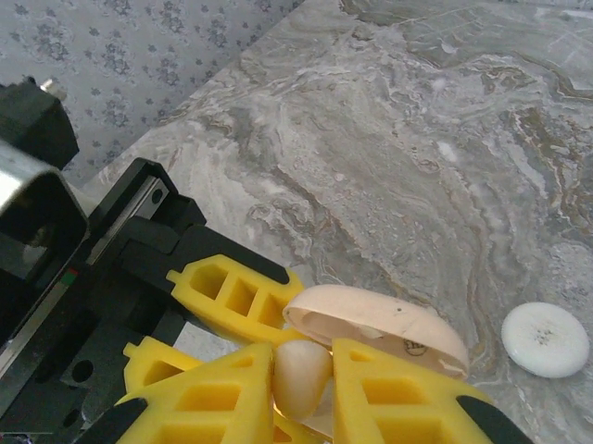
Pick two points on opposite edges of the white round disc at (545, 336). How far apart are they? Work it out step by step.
Actual size ≈ 4.9 cm
Opposite edges: (545, 302), (545, 377)
Size in pixels = 377 - 302 = 75 px
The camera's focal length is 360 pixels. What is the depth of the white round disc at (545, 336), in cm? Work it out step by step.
Depth = focal length × actual size / size in pixels = 360 × 4.9 / 75 = 23.5 cm
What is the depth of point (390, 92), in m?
0.452
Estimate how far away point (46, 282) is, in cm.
10.9
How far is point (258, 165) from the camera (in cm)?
45.9
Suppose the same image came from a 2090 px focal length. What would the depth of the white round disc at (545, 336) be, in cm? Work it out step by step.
Depth = focal length × actual size / size in pixels = 2090 × 4.9 / 75 = 136.5 cm
